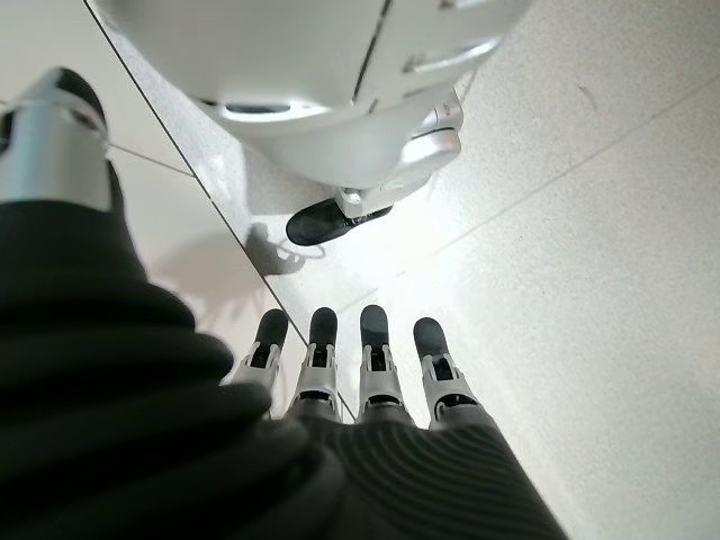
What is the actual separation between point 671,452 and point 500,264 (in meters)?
0.43

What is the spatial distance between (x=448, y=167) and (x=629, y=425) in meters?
0.52

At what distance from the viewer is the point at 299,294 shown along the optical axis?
0.54m

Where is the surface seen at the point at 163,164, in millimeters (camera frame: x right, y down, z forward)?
(-191, -121, 382)

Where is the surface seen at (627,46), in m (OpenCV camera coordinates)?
(0.454, -0.345, 0.504)

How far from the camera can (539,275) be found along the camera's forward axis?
53.4 centimetres

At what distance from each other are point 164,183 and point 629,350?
28.22 inches

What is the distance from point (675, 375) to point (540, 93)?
0.51 meters

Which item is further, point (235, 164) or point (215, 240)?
point (235, 164)

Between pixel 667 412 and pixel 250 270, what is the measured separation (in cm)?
70.9

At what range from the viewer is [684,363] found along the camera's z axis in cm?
53.6

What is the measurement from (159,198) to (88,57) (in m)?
0.17

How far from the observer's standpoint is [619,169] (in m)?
0.52

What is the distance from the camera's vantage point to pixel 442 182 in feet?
1.73

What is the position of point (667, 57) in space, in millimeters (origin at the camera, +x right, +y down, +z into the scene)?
(523, -332, 504)

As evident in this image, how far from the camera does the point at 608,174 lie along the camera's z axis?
0.52 meters

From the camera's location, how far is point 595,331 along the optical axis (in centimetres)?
53.7

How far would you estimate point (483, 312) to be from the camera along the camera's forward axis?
0.54 m

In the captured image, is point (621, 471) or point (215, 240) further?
point (621, 471)

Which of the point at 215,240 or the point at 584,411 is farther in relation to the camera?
the point at 584,411

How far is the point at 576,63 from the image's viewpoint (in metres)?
0.51
